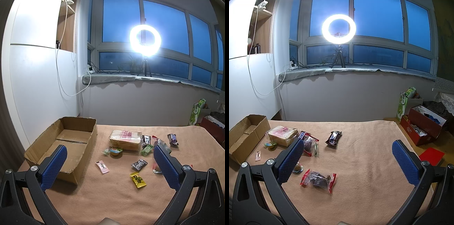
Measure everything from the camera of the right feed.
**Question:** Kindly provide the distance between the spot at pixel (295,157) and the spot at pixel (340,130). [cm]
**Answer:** 34.0 cm.

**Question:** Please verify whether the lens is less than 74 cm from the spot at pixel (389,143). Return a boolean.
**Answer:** True

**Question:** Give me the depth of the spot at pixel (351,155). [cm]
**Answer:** 30.7 cm.

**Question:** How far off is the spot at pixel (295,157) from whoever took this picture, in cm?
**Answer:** 8.8 cm.

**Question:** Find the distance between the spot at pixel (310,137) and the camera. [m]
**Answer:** 0.339 m.

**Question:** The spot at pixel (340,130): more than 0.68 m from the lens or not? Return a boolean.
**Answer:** False

